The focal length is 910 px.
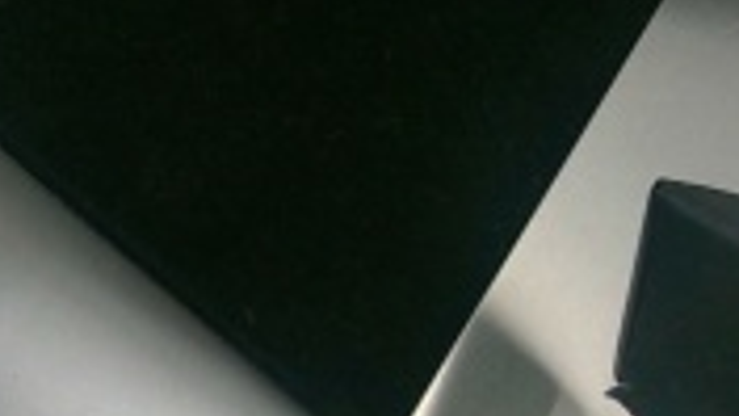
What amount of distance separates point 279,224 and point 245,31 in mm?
29

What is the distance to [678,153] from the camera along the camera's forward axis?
14.9 centimetres

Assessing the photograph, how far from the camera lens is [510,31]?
14.3 cm

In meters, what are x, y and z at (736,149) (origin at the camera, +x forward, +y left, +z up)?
(0.154, -0.055, 0.009)

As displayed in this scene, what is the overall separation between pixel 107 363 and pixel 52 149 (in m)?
0.027

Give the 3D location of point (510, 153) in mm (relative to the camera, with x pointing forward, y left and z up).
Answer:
(133, -19, 7)

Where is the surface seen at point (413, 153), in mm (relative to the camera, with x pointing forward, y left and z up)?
(126, -5, 7)

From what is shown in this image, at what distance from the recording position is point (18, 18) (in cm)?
11.2

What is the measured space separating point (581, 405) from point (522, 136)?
0.126ft

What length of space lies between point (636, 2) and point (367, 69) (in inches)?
2.11

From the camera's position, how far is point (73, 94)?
110mm

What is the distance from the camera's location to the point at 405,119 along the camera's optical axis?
12.8 centimetres

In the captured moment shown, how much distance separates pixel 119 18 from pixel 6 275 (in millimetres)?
38

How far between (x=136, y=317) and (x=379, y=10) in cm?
5.8

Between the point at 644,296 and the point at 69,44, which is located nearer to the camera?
the point at 644,296

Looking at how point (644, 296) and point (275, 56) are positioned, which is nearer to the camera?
point (644, 296)

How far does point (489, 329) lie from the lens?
0.392ft

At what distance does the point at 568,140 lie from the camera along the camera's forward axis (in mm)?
139

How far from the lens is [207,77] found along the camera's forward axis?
0.390 ft

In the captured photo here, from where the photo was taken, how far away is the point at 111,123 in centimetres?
11.0
